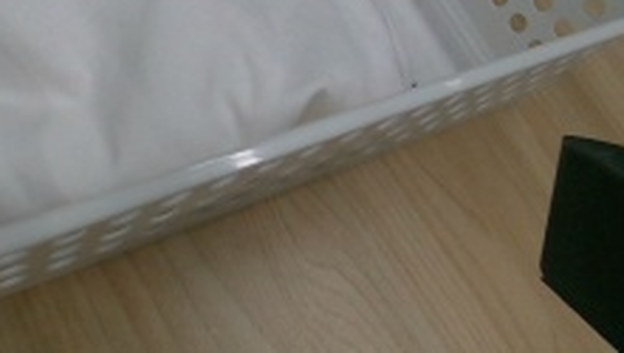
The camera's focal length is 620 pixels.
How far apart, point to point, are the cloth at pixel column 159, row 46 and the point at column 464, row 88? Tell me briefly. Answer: It's about 90 mm.
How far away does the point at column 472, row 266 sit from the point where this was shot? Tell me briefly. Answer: Its depth is about 260 mm.
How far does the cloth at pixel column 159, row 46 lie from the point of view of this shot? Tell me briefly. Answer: The camera is 184 mm from the cloth at pixel column 159, row 46.
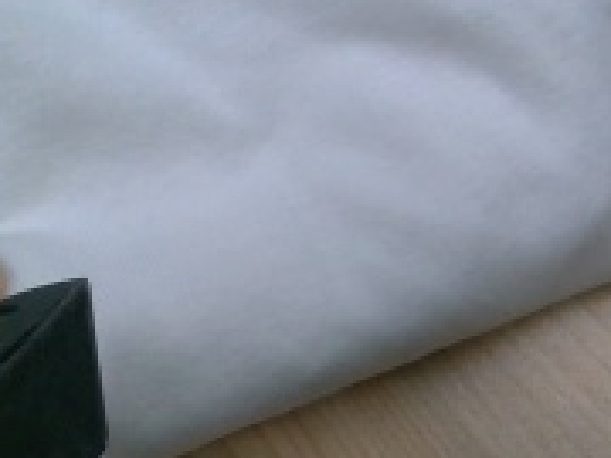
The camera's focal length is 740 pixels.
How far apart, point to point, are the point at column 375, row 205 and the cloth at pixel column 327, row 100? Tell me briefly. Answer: It's about 22 mm.
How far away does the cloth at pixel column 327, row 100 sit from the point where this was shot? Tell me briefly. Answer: Its depth is about 133 mm.
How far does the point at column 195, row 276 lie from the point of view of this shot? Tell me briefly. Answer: The camera is 119 mm from the point at column 195, row 276.
